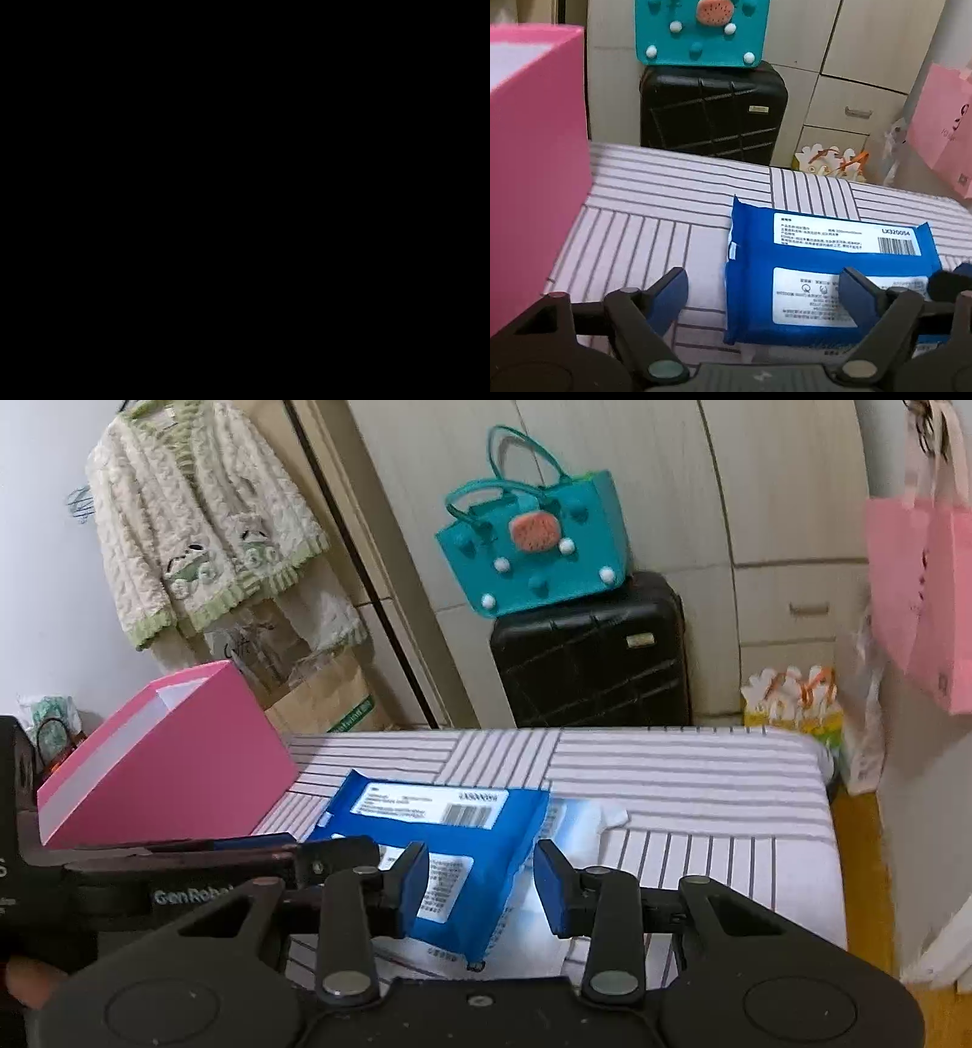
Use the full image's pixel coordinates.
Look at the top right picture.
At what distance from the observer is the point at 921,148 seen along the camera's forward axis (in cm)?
80.6

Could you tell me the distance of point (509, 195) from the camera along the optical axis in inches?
4.63

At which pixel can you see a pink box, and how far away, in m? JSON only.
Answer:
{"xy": [495, 198], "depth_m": 0.107}

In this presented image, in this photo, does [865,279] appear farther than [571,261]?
No

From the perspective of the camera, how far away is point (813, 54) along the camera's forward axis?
91.2 cm

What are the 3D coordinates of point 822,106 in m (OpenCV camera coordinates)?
(0.301, -0.295, 1.036)

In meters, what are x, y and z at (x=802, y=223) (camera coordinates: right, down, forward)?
(0.040, 0.016, 0.186)

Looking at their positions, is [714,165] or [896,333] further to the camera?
[714,165]

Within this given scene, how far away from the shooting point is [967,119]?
2.094ft

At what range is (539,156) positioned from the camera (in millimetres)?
140

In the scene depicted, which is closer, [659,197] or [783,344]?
[783,344]

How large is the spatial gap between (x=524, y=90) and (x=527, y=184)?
0.043m

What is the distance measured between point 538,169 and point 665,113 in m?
0.649

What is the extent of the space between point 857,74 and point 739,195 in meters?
0.903

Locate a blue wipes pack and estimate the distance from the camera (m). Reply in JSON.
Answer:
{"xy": [827, 273], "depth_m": 0.162}

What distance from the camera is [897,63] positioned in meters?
0.924

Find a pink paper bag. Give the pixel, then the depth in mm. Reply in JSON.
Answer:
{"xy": [964, 131], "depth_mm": 643}

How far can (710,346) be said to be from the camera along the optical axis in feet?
0.504

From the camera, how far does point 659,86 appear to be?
0.719 meters

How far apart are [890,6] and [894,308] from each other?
3.367ft
